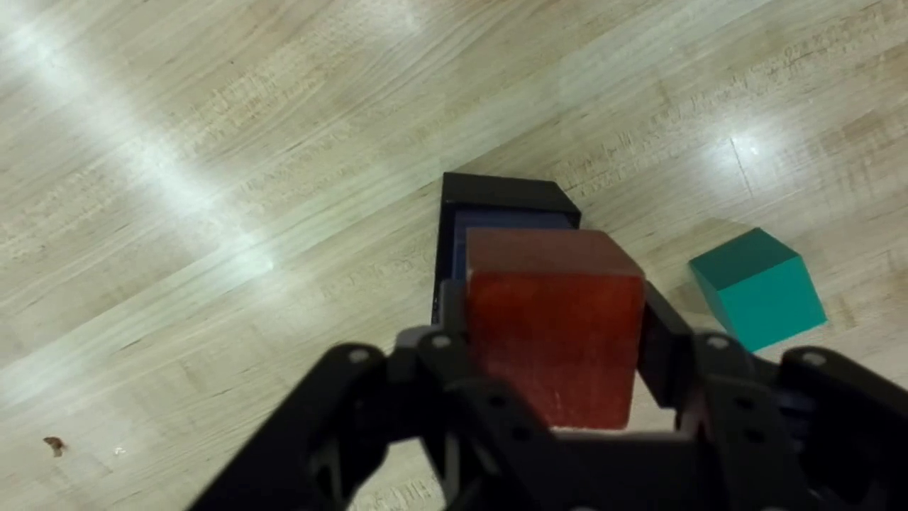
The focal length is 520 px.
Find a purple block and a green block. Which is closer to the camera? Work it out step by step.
Purple block: at (511, 218), depth ≈ 23.8 cm
Green block: at (771, 302), depth ≈ 27.8 cm
Depths: 23.8 < 27.8
Closer to the camera: purple block
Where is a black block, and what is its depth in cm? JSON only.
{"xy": [507, 189], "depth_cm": 27.5}
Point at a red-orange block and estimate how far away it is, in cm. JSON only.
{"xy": [556, 348], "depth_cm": 14.8}
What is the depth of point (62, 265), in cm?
33.2
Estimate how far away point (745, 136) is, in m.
0.30
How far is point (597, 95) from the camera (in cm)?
29.0
